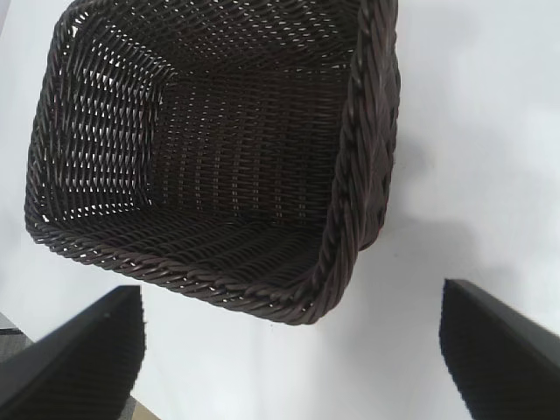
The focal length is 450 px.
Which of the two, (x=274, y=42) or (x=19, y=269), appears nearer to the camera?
(x=274, y=42)

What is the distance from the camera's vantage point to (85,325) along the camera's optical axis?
96 millimetres

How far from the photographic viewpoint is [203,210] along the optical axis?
37.0cm

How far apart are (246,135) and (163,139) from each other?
0.094 meters

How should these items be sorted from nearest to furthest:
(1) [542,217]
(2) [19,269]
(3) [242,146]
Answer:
(1) [542,217] → (3) [242,146] → (2) [19,269]

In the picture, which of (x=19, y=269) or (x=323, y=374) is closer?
(x=323, y=374)

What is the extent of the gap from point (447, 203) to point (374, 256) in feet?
0.184

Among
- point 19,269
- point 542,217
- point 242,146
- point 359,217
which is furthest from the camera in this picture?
point 19,269

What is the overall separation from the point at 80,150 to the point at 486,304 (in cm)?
36.2

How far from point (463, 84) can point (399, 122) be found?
4.5 centimetres

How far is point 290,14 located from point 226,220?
0.505 feet

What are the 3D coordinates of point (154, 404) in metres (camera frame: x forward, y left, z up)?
(0.355, 0.101, -0.160)

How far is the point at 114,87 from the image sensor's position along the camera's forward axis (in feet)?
1.314

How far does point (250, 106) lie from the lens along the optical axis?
368 mm

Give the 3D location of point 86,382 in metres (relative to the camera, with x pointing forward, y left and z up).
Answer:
(0.091, 0.039, -0.037)

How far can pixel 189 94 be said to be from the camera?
0.408 meters

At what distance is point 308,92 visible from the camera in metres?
0.341

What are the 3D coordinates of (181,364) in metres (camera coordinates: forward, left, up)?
(0.350, 0.079, -0.127)

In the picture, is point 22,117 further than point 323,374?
Yes

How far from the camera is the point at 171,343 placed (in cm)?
36.0

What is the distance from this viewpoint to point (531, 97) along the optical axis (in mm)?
265

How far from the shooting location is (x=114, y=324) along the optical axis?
10.3 cm

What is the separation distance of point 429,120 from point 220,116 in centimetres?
17.4
